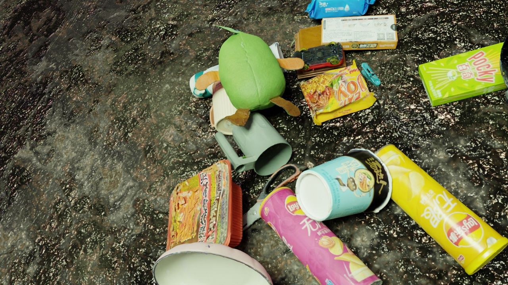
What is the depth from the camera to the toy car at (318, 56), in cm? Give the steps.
Edges: (293, 57), (341, 46)
Physical span across the line of sight: about 10.2 cm
Span in the image = sqrt((341 - 293)^2 + (57 - 46)^2) = 49 px
Focal length: about 360 px
Depth = focal length * physical span / span in the image = 360 * 10.2 / 49 = 74.9 cm
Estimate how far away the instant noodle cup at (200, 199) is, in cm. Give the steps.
Edges: (222, 159), (223, 244)
Physical span across the line of sight: about 15.6 cm
Span in the image = sqrt((223 - 222)^2 + (244 - 159)^2) = 85 px
Depth = focal length * physical span / span in the image = 360 * 15.6 / 85 = 66.1 cm
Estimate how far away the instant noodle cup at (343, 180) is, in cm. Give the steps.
Edges: (295, 184), (392, 184)
Physical span across the line of sight: about 15.2 cm
Span in the image = 392 - 295 = 97 px
Depth = focal length * physical span / span in the image = 360 * 15.2 / 97 = 56.4 cm
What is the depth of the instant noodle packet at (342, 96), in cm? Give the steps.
Edges: (308, 106), (366, 83)
Physical span across the line of sight: about 12.6 cm
Span in the image = sqrt((366 - 308)^2 + (106 - 83)^2) = 62 px
Depth = focal length * physical span / span in the image = 360 * 12.6 / 62 = 73.2 cm
